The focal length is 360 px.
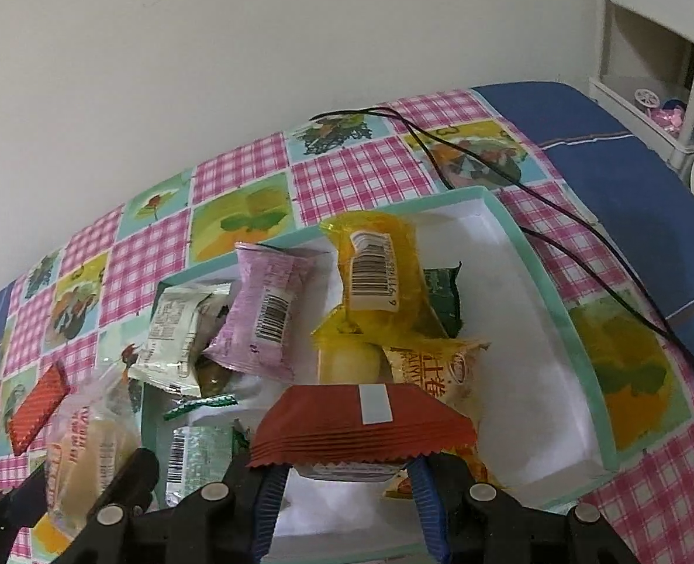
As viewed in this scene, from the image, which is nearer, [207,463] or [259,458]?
[259,458]

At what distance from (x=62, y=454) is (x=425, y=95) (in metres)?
0.504

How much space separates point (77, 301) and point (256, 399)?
30.1cm

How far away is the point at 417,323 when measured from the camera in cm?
18.4

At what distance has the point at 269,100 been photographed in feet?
1.364

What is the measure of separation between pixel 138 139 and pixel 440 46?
41.7cm

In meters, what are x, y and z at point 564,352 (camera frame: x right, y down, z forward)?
(0.138, 0.040, 0.195)

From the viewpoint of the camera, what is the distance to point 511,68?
1.388 ft

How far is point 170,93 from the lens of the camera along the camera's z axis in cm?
37.5

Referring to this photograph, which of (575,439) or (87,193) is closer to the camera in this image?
(575,439)

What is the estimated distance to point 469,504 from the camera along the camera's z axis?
0.215ft

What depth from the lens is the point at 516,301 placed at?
233 mm

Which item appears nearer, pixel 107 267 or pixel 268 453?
pixel 268 453

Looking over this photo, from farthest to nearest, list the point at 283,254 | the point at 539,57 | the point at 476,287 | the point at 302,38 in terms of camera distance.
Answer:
the point at 539,57
the point at 302,38
the point at 283,254
the point at 476,287

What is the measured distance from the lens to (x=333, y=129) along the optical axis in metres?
0.406

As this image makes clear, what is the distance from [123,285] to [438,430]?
374 millimetres

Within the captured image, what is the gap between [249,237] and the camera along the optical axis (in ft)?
1.076

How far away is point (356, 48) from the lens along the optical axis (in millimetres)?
388

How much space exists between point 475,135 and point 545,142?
0.264ft

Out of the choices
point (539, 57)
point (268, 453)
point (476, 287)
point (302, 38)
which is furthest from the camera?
point (539, 57)

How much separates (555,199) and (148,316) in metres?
0.397

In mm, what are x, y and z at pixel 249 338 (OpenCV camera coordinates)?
(-63, 36, 224)

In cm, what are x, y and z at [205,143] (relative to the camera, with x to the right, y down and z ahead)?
(-18.6, -19.1, 43.2)
